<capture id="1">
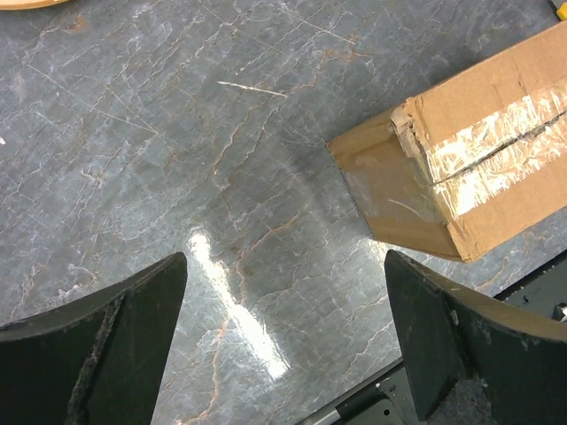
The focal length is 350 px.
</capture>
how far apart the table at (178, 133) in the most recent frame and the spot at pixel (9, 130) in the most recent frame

5.9 inches

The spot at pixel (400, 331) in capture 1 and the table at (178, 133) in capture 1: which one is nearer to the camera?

the spot at pixel (400, 331) in capture 1

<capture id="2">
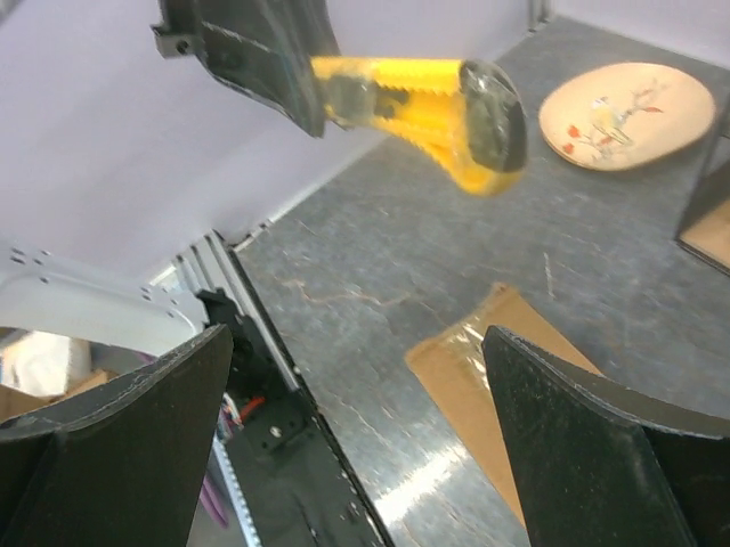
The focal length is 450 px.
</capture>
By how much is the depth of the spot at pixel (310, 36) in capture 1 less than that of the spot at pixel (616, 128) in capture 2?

9.9 inches

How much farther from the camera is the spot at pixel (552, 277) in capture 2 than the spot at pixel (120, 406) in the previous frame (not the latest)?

17.0 inches

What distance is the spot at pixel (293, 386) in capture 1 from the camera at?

13.7 inches

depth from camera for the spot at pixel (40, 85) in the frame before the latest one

12.3 inches

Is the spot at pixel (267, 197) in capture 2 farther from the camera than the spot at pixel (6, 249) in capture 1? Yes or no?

yes

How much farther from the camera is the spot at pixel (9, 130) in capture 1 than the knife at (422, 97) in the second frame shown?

7.1 inches

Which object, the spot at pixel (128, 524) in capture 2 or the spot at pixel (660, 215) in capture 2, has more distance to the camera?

the spot at pixel (660, 215) in capture 2

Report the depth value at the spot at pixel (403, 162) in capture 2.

28.2 inches

